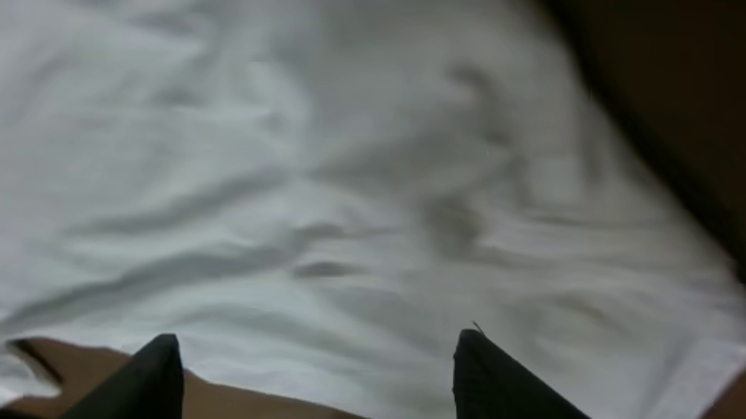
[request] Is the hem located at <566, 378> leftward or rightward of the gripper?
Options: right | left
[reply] right
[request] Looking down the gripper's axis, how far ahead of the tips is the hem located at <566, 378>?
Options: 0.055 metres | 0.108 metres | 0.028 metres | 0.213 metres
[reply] 0.108 metres
